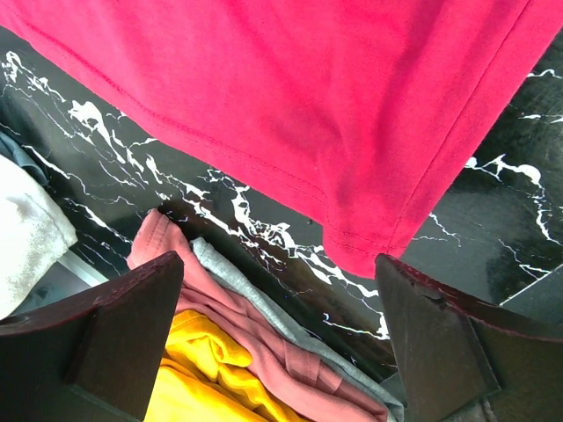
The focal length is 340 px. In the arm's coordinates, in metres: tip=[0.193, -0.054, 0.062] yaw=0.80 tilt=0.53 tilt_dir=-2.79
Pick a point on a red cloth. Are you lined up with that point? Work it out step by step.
Red cloth: pixel (348, 109)
Spot straight below the gripper: (321, 203)
Error right in the image ≈ 0.009 m
Error up in the image ≈ 0.053 m
Image right, in the arm's axes = (cos(yaw), sin(yaw)) = (cos(0.80), sin(0.80)) = (0.697, 0.717)
Image up, in the arm's axes = (-sin(yaw), cos(yaw)) = (-0.717, 0.697)
Move = error right · image right + error up · image up = 0.009 · (0.697, 0.717) + 0.053 · (-0.717, 0.697) = (-0.032, 0.043) m
New position = tip + move = (0.193, -0.054) + (-0.032, 0.043) = (0.161, -0.011) m
Length of the move = √((-0.032)² + 0.043²) = 0.054 m
Lined up (within 0.02 m)? 0.054 ≥ 0.02, so no
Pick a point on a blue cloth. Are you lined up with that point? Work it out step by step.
Blue cloth: pixel (10, 149)
Spot straight below the gripper: (321, 203)
Error right in the image ≈ -0.328 m
Error up in the image ≈ -0.048 m, after correcting for the viewing angle (in raw pixels, the point is above the landing spot)
Image right, in the arm's axes = (cos(yaw), sin(yaw)) = (cos(0.80), sin(0.80)) = (0.697, 0.717)
Image up, in the arm's axes = (-sin(yaw), cos(yaw)) = (-0.717, 0.697)
Move = error right · image right + error up · image up = -0.328 · (0.697, 0.717) + (-0.048) · (-0.717, 0.697) = (-0.194, -0.269) m
New position = tip + move = (0.193, -0.054) + (-0.194, -0.269) = (-0.001, -0.323) m
Length of the move = √((-0.194)² + (-0.269)²) = 0.332 m
Lined up (within 0.02 m)? 0.332 ≥ 0.02, so no
